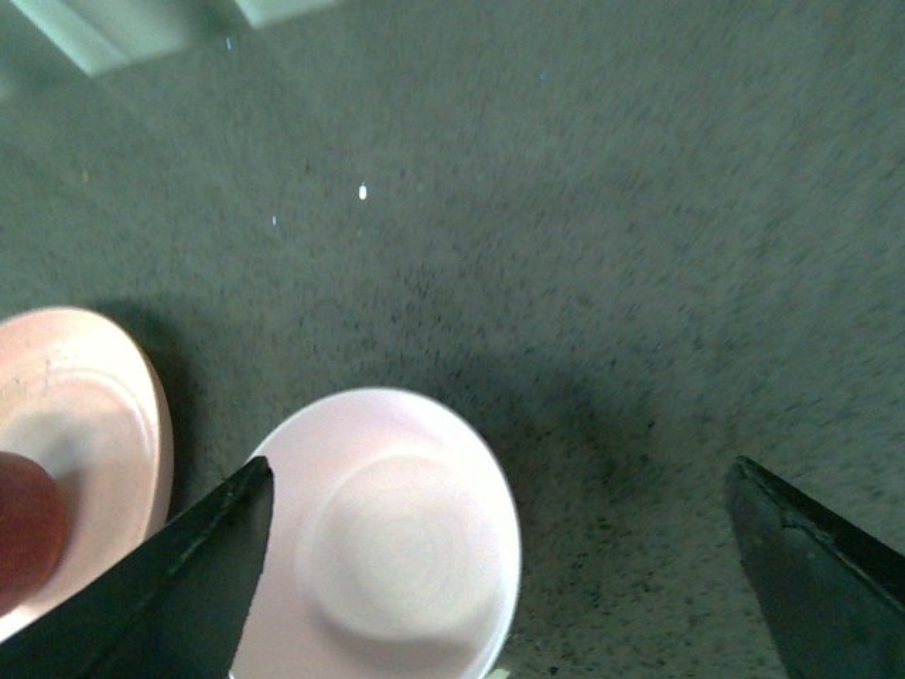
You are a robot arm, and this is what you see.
Query: Figure out the distance from the fingertips to the apple. (in m) Just the number.
Result: 0.277
Query: Figure out the distance from the fingertips to the plate at (82,403). (in m) Just the number.
Result: 0.308
